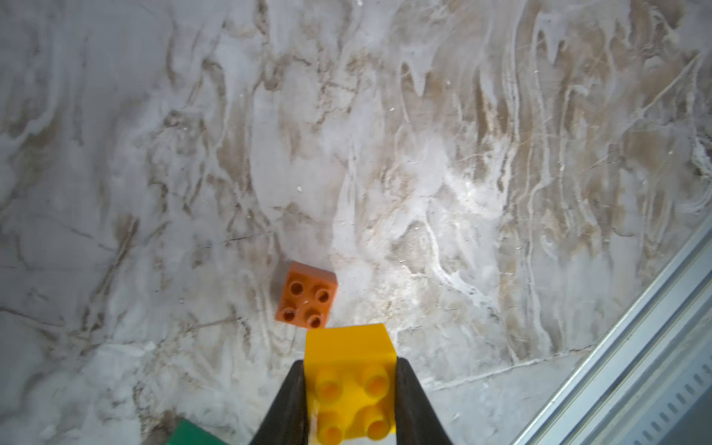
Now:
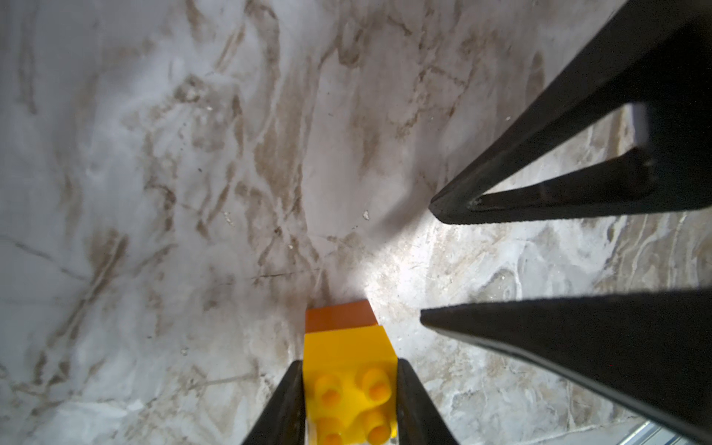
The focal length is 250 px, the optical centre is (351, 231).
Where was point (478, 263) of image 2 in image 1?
[393, 218]
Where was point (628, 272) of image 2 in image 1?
[526, 216]
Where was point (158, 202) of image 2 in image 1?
[157, 193]
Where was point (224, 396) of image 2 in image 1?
[212, 337]
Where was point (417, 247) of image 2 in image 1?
[342, 209]
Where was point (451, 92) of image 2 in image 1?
[346, 97]
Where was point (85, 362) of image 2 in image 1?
[114, 313]
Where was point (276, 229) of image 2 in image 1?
[237, 205]
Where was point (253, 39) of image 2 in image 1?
[208, 83]
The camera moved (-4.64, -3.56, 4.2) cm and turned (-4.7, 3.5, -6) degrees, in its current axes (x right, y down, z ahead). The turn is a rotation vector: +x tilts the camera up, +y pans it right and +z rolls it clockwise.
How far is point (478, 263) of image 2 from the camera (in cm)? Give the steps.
Match in image 1: (393, 218)
Lens distortion: small
With the camera's turn undone = (393, 218) rotated by (4.7, -3.5, 6) degrees = (380, 201)
Parallax in x = 380 - 478 = -98 px
Pixels from centre = 380 - 351 = 29 px
Depth = (focal length * move right - pixels from centre * move ahead) / parallax = (250 * (-4.64) - 29 * 4.2) / (-98) = (-1160 - 121.8) / (-98) = -1281.8 / (-98) = 13.1 cm
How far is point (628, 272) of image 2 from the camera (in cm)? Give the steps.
Match in image 1: (526, 216)
Lens distortion: small
With the camera's turn undone = (526, 216) rotated by (4.7, -3.5, 6) degrees = (507, 213)
Parallax in x = 507 - 628 = -121 px
Pixels from centre = 507 - 351 = 156 px
Depth = (focal length * move right - pixels from centre * move ahead) / parallax = (250 * (-4.64) - 156 * 4.2) / (-121) = (-1160 - 655.2) / (-121) = -1815.2 / (-121) = 15.0 cm
